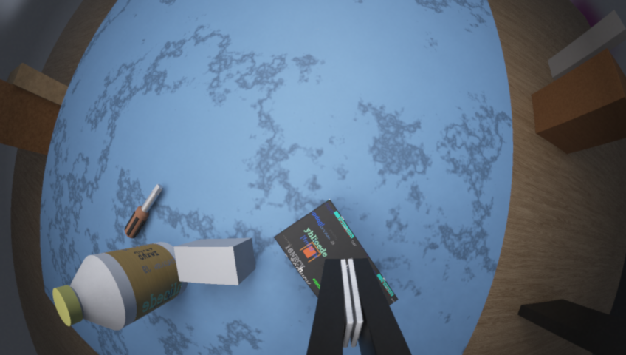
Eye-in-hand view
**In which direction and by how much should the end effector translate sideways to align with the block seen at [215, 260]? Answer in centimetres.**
left by 9.5 cm

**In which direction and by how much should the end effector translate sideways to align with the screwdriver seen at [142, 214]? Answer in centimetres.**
left by 21.6 cm

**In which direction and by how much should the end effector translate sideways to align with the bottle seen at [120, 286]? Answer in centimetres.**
left by 16.4 cm

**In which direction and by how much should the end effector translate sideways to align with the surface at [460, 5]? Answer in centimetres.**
right by 22.8 cm

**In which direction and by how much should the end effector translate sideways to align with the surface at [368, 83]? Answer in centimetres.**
right by 4.4 cm

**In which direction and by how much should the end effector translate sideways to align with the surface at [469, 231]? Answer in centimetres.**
right by 16.1 cm

